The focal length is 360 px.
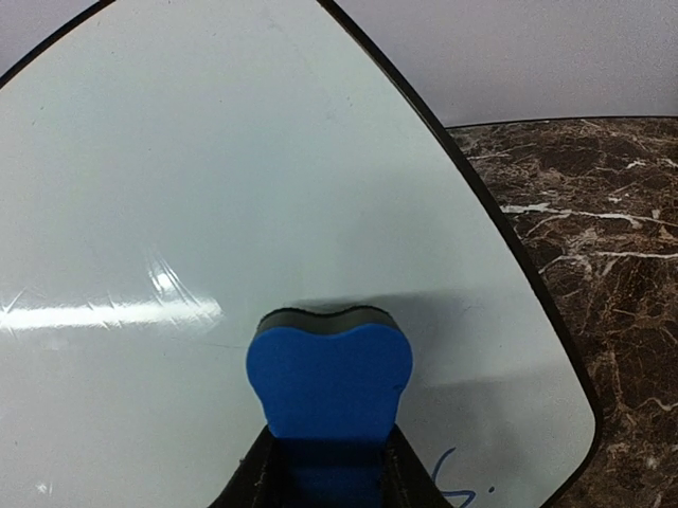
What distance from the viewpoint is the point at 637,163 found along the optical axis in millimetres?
263

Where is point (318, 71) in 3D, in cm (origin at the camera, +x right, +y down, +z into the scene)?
(-0.4, -6.4, 11.7)

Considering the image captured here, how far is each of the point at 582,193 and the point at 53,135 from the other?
1.193 feet

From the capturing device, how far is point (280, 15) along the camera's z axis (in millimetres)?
116

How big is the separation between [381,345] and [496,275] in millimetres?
63

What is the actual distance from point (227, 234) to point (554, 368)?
0.133 metres

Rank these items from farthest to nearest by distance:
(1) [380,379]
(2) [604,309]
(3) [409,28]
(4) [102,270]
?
(3) [409,28]
(2) [604,309]
(4) [102,270]
(1) [380,379]

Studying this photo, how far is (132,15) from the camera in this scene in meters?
0.108

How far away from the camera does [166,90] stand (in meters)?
0.109

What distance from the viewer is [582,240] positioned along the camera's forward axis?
23.5 centimetres

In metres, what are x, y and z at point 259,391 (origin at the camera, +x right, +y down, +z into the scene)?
(-0.017, 0.032, 0.080)

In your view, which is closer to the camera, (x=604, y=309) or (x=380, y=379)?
(x=380, y=379)

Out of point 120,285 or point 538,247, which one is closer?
point 120,285

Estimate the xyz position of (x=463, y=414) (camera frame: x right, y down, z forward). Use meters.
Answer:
(0.048, 0.057, 0.115)

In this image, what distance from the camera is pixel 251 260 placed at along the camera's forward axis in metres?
0.109

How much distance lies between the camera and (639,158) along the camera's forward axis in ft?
0.871

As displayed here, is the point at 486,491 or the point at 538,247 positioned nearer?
the point at 486,491

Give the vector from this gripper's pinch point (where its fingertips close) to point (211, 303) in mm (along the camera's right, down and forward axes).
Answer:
(-37, -37, 13)

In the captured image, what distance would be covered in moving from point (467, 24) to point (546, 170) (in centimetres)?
18.2

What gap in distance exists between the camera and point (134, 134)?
107 millimetres

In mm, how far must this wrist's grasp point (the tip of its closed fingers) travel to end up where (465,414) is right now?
53

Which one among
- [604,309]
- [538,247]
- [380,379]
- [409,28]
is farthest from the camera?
[409,28]

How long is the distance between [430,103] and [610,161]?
0.727 feet

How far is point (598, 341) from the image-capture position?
18.4 centimetres

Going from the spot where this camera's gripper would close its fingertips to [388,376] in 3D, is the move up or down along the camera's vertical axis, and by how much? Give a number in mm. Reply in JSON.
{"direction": "up", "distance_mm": 24}

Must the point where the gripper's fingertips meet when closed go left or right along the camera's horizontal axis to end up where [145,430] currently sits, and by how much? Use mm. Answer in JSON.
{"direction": "left", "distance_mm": 61}

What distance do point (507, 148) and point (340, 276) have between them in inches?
12.16
